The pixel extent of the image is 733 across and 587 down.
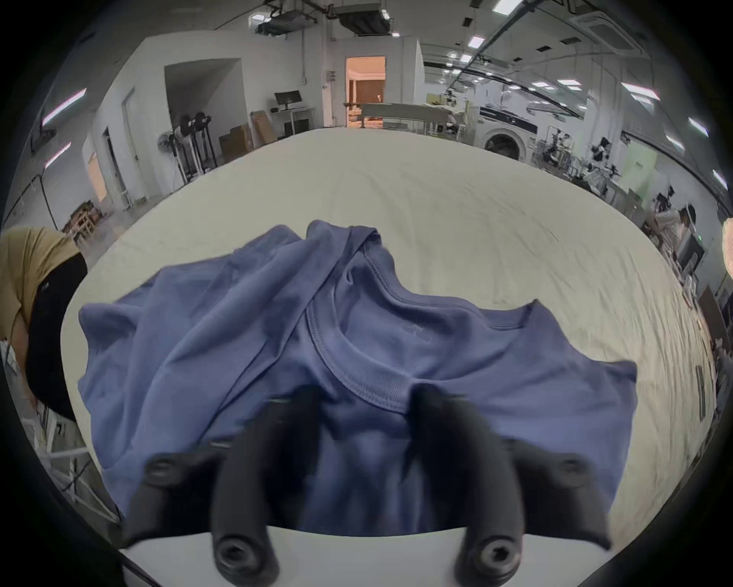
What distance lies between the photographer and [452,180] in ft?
1.055

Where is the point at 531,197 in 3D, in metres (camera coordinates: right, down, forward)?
(0.330, -0.195, 0.324)

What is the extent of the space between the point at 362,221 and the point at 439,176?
21.6 cm

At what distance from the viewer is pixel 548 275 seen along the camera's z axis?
0.562 feet

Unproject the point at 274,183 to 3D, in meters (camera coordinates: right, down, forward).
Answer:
(-0.149, -0.179, 0.300)

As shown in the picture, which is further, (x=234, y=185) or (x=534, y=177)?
(x=534, y=177)

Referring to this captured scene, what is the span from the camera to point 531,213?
267mm

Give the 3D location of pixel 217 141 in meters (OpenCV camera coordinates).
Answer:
(-3.664, -3.741, 3.580)

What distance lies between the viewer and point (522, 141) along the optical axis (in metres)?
1.264

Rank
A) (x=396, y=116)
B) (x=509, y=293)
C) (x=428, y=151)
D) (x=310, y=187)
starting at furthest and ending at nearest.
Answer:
(x=396, y=116) → (x=428, y=151) → (x=310, y=187) → (x=509, y=293)

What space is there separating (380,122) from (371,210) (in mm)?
6969

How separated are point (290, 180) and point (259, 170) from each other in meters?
0.132

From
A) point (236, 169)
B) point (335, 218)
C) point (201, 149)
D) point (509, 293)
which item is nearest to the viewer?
point (509, 293)

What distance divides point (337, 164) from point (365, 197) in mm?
165

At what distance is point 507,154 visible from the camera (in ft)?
4.781

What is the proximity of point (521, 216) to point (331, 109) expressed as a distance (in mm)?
7083

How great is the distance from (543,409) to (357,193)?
30.2cm

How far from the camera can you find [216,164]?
2.706 meters

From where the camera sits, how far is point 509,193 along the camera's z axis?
12.36 inches

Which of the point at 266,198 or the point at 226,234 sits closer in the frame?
the point at 226,234

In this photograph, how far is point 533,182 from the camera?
0.411 m

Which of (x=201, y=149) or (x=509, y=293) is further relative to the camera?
(x=201, y=149)

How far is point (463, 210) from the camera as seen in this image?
24.4cm
